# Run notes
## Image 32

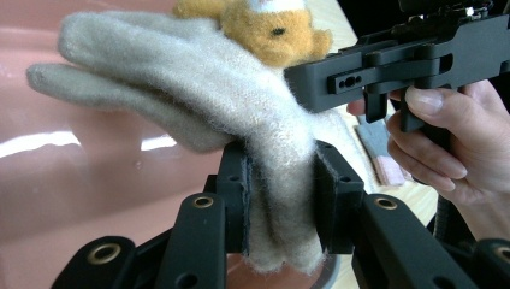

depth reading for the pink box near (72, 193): 18.3 cm
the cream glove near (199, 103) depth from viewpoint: 8.4 cm
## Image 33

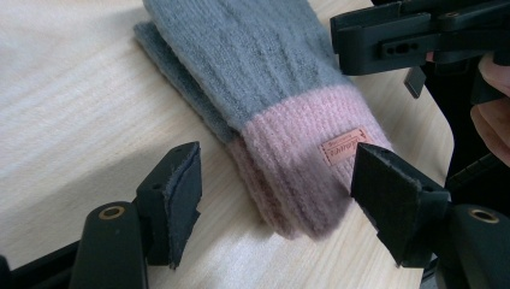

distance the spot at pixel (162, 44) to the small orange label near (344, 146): 9.1 cm
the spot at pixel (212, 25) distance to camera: 11.9 cm
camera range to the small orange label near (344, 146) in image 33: 11.0 cm
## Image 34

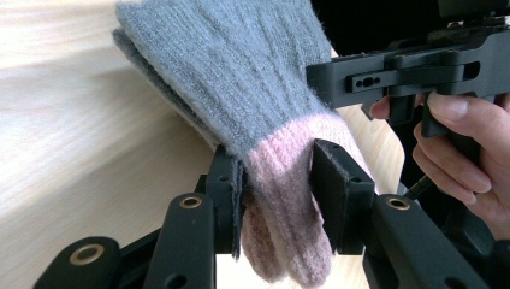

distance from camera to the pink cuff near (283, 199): 8.8 cm
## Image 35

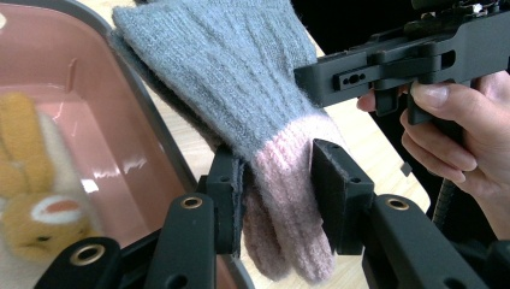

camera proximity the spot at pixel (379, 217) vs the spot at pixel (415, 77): the spot at pixel (379, 217)
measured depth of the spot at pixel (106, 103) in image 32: 9.2 cm
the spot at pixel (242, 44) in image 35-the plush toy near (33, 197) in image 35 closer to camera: the spot at pixel (242, 44) in image 35
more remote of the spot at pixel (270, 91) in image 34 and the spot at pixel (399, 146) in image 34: the spot at pixel (399, 146) in image 34
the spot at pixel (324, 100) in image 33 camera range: 12.4 cm
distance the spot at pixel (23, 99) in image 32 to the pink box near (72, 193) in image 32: 7.6 cm
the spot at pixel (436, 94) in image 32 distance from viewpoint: 14.3 cm
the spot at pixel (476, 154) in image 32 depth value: 16.7 cm
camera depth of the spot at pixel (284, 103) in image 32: 9.5 cm
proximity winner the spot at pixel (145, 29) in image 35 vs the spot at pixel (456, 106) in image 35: the spot at pixel (145, 29) in image 35
